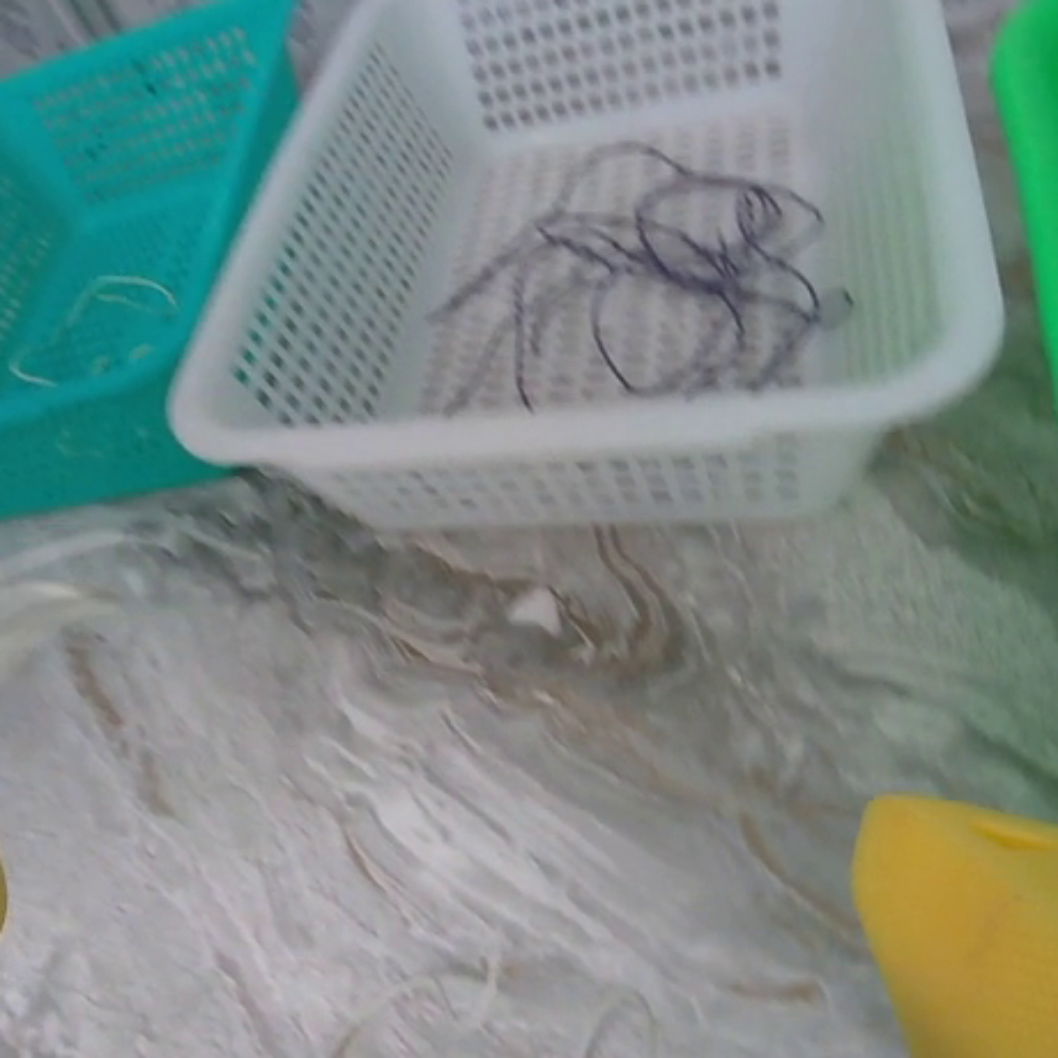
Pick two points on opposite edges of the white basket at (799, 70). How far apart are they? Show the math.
Actual size ≈ 26.6 cm
Opposite edges: (235, 249), (985, 227)
Size in the image = √((985 − 235)² + (249 − 227)²) = 750 px
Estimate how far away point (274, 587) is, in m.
0.400
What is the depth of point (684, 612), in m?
0.327
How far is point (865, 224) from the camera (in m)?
0.343
